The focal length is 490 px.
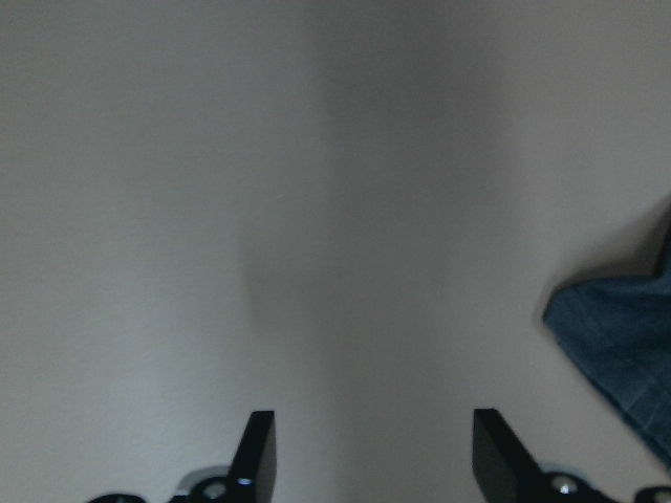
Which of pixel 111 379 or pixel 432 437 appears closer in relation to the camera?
pixel 111 379

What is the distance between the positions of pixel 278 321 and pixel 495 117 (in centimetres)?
16.8

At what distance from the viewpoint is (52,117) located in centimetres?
25.4

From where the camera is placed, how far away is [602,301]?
28.5 centimetres

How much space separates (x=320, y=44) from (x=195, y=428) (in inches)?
8.67

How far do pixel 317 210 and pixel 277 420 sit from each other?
0.385ft

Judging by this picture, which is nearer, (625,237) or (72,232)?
(72,232)

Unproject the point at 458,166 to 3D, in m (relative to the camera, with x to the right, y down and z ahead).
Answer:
(0.070, -0.050, 0.278)

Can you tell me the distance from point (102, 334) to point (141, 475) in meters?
0.08

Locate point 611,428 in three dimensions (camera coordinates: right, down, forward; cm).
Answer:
(16.0, 10.1, 28.1)

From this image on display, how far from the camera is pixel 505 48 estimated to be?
0.918ft

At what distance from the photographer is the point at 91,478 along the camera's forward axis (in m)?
0.25

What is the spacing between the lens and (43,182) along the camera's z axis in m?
0.25

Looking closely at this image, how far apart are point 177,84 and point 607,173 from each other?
25.2cm

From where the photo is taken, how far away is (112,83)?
0.26 meters

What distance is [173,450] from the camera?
0.26 metres

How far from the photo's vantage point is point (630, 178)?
0.951 feet

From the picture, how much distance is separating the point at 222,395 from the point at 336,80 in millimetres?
184

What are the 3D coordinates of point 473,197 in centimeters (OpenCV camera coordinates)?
(7.8, -3.2, 27.9)

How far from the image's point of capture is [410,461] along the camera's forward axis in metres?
0.27

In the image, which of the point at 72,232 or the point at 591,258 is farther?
the point at 591,258
